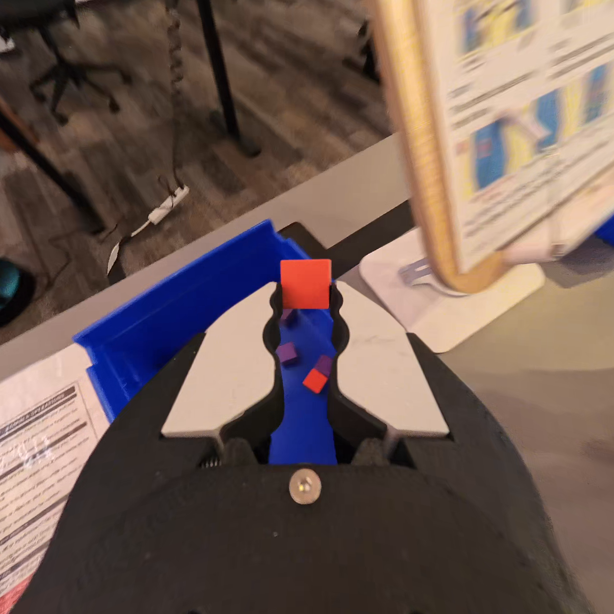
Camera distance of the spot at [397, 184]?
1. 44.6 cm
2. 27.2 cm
1

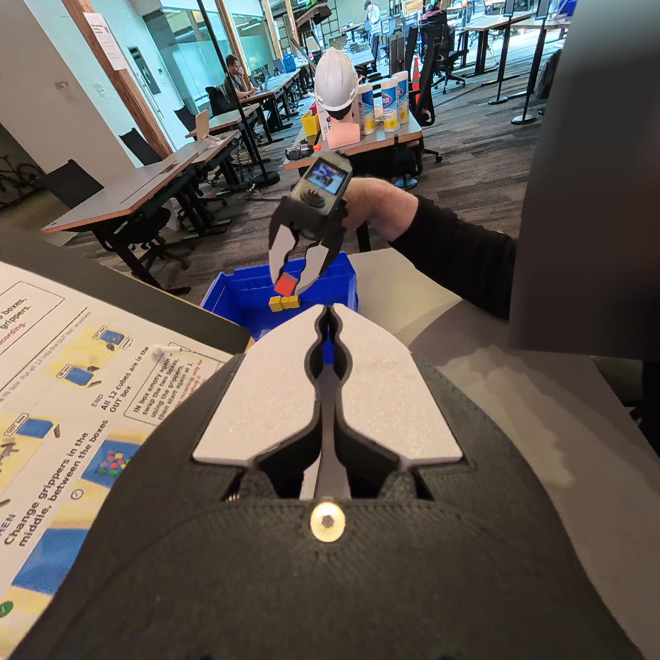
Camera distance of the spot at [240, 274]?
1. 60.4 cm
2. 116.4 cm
1

